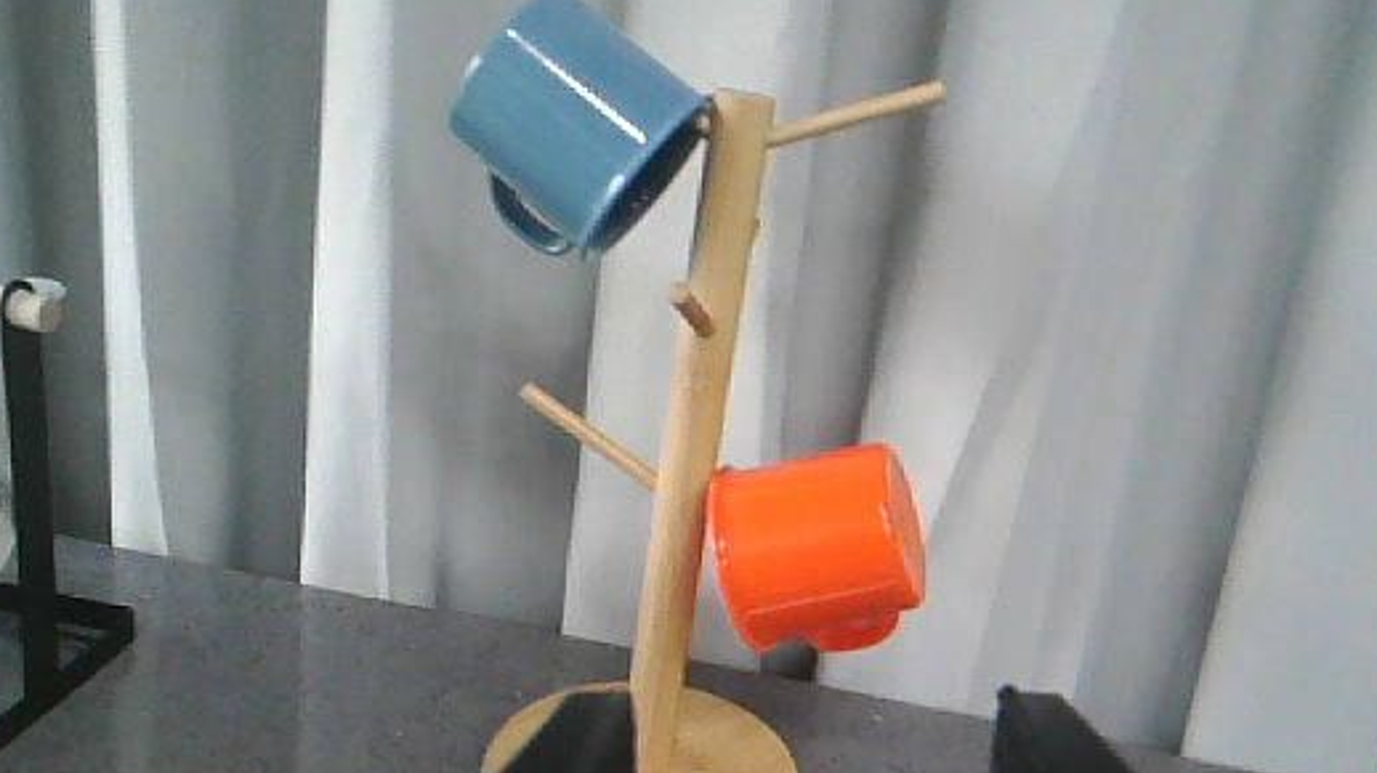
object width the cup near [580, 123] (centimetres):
7.8
